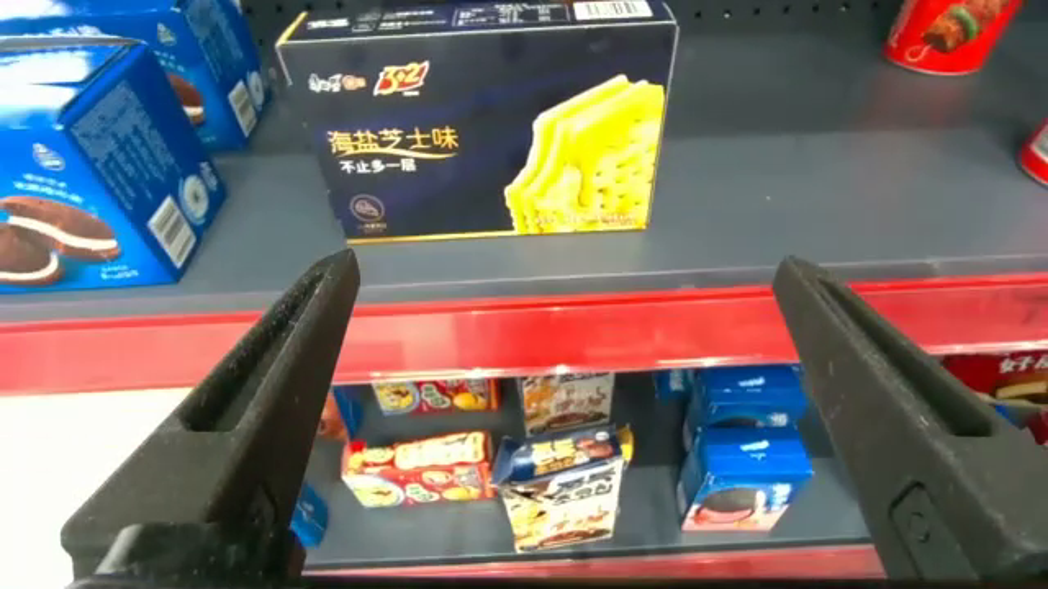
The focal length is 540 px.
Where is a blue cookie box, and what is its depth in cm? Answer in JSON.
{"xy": [103, 149], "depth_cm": 22.3}
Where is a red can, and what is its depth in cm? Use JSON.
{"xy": [947, 31], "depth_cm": 36.5}
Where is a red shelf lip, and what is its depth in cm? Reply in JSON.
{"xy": [511, 336], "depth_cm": 25.8}
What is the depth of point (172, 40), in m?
0.30
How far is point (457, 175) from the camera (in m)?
0.25
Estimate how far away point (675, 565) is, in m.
0.55
